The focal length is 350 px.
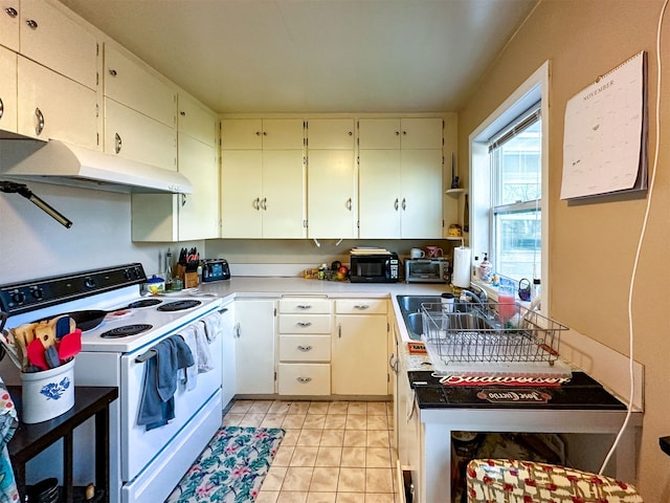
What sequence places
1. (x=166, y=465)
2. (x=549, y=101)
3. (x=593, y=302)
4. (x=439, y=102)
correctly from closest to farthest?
1. (x=593, y=302)
2. (x=549, y=101)
3. (x=166, y=465)
4. (x=439, y=102)

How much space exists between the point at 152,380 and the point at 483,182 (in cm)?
245

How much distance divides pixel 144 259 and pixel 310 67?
5.84ft

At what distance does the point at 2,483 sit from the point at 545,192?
2.08 meters

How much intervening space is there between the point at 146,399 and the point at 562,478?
1.58 m

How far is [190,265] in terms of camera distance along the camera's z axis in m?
2.94

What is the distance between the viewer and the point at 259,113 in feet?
10.4

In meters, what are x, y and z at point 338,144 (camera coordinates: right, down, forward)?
(0.03, -0.95, 3.13)

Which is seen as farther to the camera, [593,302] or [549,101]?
[549,101]

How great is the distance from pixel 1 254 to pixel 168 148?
3.83ft

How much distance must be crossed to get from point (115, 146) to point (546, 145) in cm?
217

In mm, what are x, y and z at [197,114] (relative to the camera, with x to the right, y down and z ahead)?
(-1103, -1094, 2834)

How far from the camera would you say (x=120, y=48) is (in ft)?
6.56

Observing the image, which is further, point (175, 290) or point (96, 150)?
point (175, 290)

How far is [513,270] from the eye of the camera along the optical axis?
89.1 inches

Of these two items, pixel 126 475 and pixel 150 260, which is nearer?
pixel 126 475

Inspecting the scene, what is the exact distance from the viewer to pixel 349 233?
124 inches

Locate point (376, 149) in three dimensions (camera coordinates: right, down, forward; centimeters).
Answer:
(36, -90, 312)

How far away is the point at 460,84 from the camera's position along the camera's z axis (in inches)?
98.5

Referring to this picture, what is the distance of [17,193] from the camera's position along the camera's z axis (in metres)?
1.65

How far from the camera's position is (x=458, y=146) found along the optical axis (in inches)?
122

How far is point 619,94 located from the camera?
105cm

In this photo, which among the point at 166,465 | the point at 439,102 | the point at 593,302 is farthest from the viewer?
the point at 439,102
